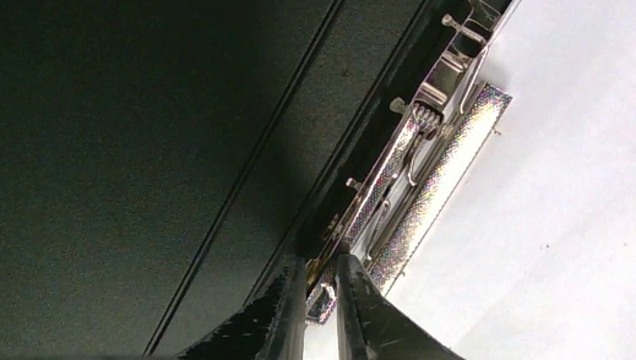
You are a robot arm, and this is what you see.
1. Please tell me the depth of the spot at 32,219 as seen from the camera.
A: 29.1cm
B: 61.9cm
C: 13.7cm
C
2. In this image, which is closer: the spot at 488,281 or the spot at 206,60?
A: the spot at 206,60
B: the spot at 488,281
A
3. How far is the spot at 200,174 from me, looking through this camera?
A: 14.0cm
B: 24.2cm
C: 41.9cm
A
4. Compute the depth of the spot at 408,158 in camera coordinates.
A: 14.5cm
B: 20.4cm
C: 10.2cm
A
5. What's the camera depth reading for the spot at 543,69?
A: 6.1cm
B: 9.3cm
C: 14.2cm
C
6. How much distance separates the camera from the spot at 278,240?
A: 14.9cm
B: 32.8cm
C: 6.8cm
A
